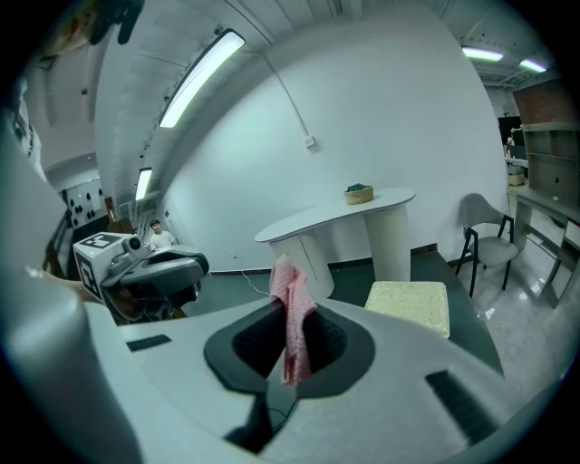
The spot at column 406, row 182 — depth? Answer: 91.8 centimeters.
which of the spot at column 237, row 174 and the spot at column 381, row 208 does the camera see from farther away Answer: The spot at column 237, row 174.
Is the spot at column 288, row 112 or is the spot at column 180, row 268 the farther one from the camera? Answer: The spot at column 288, row 112.
